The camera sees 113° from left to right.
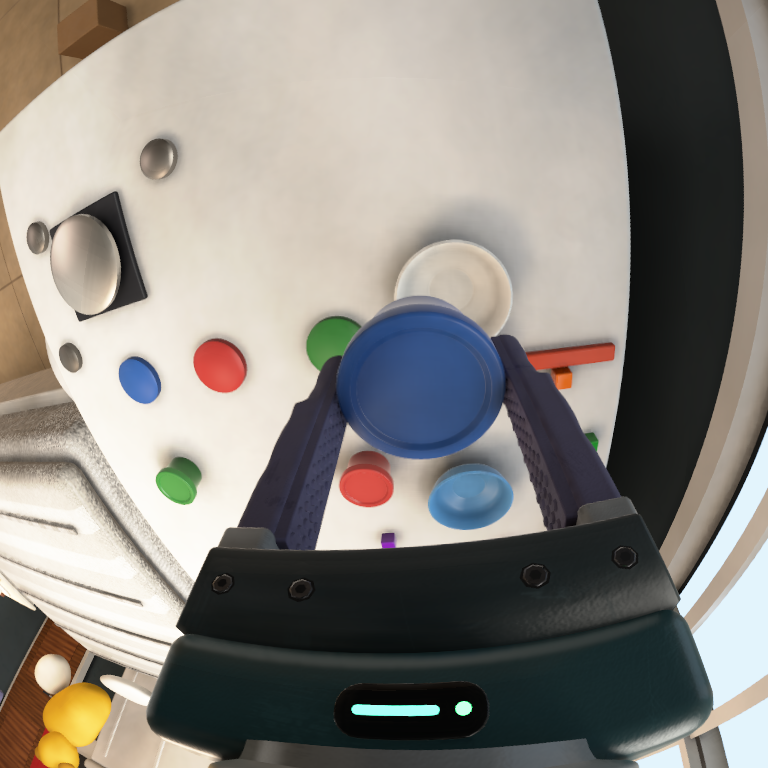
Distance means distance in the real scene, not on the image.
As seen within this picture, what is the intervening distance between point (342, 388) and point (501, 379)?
5.4cm

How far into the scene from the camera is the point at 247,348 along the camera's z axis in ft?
1.23

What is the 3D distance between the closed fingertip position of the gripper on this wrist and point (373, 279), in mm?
187

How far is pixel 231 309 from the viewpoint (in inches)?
13.95

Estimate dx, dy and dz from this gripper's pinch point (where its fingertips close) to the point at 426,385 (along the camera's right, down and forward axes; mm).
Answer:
(-2, 10, -36)

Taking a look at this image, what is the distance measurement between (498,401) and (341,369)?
5.5 centimetres

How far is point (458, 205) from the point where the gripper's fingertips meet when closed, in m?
0.20

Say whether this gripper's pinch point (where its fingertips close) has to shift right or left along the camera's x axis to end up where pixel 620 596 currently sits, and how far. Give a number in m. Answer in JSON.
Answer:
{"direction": "right", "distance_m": 0.018}

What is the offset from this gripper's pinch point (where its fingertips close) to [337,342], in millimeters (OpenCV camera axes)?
(-58, -29, 185)

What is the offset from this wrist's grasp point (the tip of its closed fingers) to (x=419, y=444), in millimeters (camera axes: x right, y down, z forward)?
(-3, 32, -24)

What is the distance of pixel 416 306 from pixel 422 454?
0.06 meters

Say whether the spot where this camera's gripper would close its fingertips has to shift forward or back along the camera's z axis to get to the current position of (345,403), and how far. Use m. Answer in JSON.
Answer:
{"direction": "back", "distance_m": 0.032}

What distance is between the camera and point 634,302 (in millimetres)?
866

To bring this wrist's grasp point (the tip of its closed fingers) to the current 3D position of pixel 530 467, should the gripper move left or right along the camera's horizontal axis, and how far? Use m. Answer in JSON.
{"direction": "right", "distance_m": 0.025}

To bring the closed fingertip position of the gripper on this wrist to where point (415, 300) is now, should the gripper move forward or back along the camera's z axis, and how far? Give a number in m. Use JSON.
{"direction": "back", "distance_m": 0.023}

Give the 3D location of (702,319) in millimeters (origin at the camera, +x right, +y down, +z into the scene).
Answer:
(629, -127, 584)

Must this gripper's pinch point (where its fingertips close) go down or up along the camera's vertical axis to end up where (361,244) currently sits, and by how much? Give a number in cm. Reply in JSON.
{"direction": "up", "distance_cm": 11.0}

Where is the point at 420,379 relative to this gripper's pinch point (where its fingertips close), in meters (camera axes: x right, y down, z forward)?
(-0.004, 0.008, -0.037)

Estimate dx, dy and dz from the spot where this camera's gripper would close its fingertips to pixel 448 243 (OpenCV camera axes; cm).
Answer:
(3.3, -9.7, 11.3)

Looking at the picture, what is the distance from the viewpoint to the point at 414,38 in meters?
0.23
